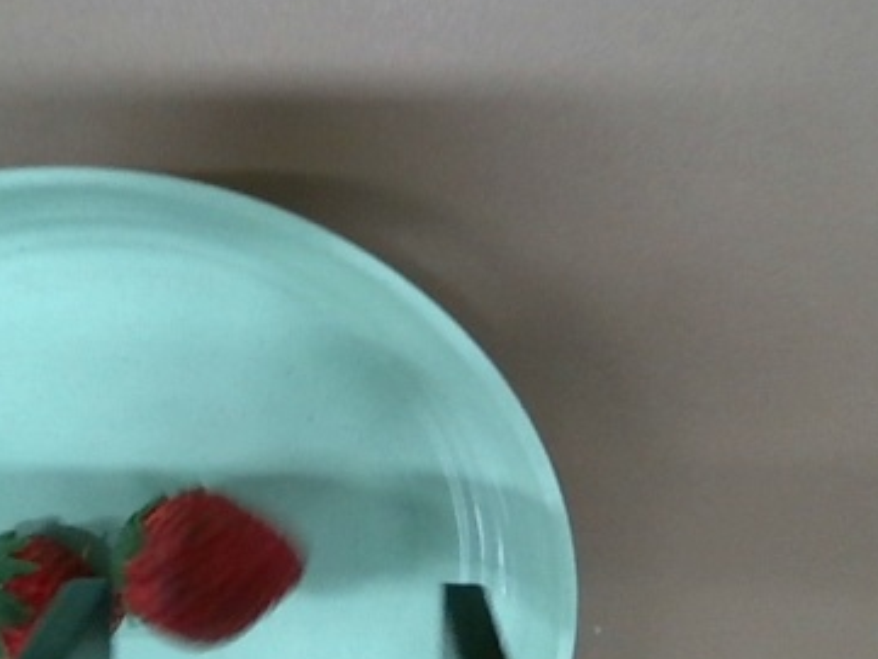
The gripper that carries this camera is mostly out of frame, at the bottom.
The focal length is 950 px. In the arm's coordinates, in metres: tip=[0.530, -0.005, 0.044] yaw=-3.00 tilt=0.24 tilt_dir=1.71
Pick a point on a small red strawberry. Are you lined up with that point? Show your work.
Small red strawberry: pixel (205, 565)
Spot straight below the gripper: (282, 533)
Gap right in the image: about -0.015 m
Gap up in the image: about 0.000 m
Image right, in the arm's axes = (cos(yaw), sin(yaw)) = (cos(-3.00), sin(-3.00)) = (-0.990, -0.141)
Image up, in the arm's axes = (-sin(yaw), cos(yaw)) = (0.141, -0.990)
Move = gap right * image right + gap up * image up = -0.015 * (-0.990, -0.141) + 0.000 * (0.141, -0.990) = (0.015, 0.002) m
New position = tip + move = (0.530, -0.005) + (0.015, 0.002) = (0.545, -0.003) m
Length of the move = sqrt(0.015^2 + 0.002^2) = 0.015 m
Lined up (within 0.02 m)? 0.015 < 0.02, so yes
